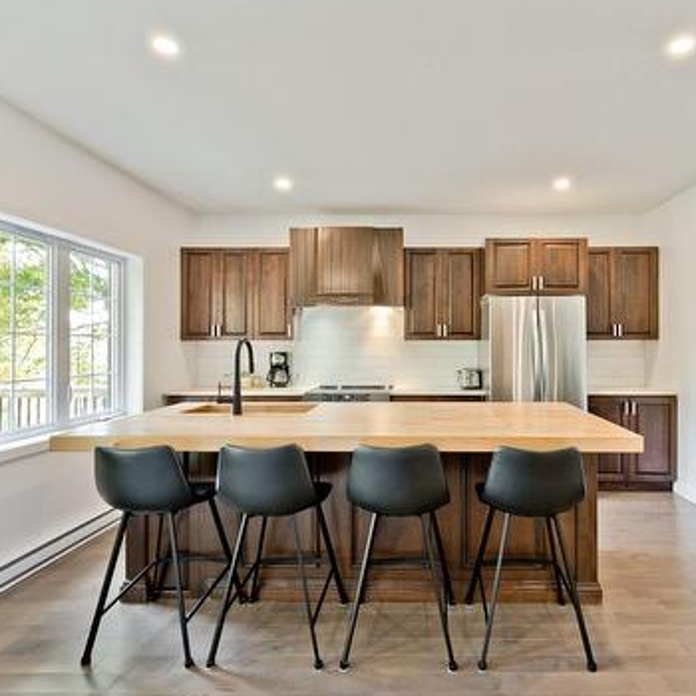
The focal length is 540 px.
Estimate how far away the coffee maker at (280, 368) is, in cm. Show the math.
Endpoints: (279, 350), (279, 387)
Real span ≈ 36.7 cm
Span in pixels = 387 − 350 = 37 px
Depth = focal length × real span ÷ span in pixels = 540 × 36.7 ÷ 37 = 535.6 cm
